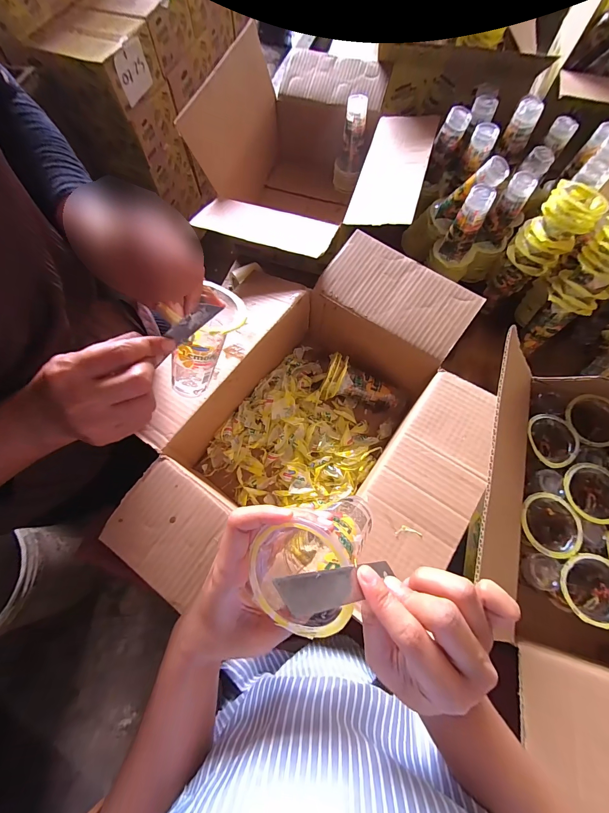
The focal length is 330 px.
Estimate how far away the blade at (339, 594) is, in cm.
17.9
